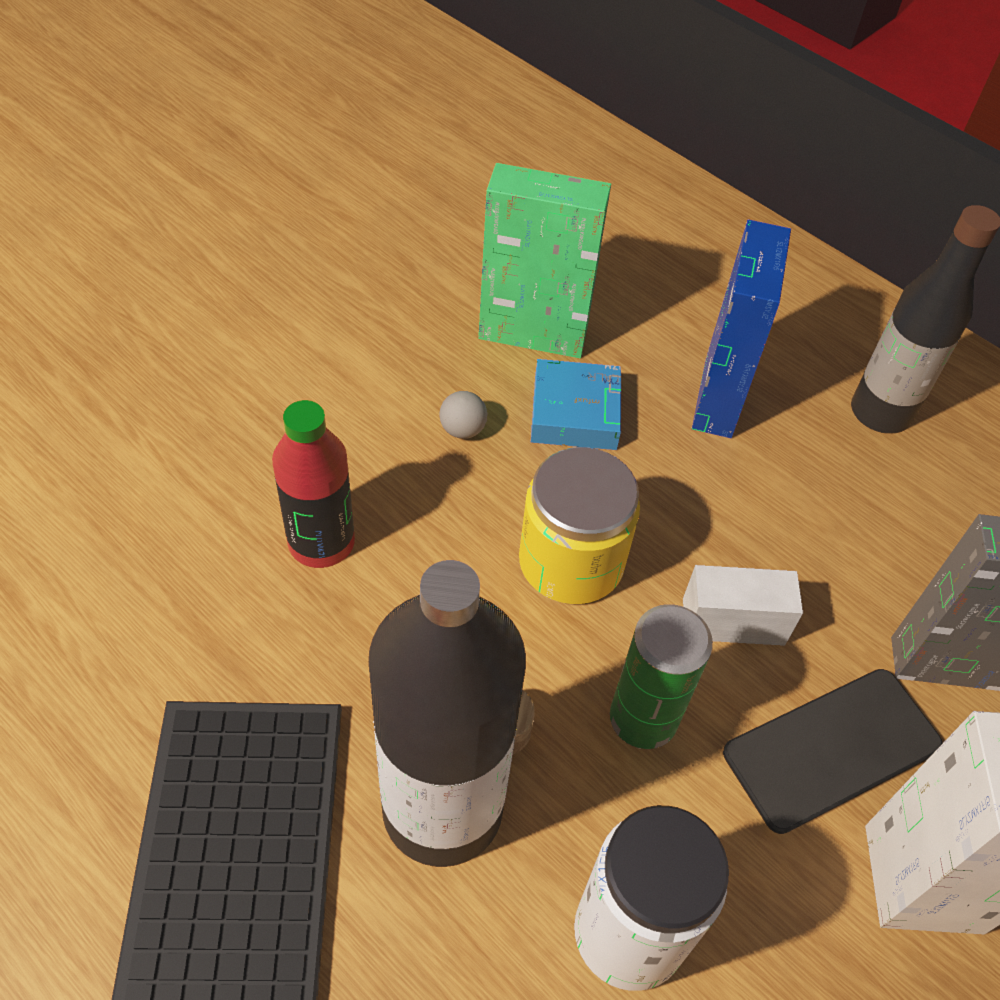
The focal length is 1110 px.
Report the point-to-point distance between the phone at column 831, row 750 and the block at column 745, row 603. Close to 12.7 cm.
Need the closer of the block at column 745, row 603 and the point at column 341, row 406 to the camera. The block at column 745, row 603 is in front.
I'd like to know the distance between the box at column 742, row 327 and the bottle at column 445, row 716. The distance is about 47.2 cm.
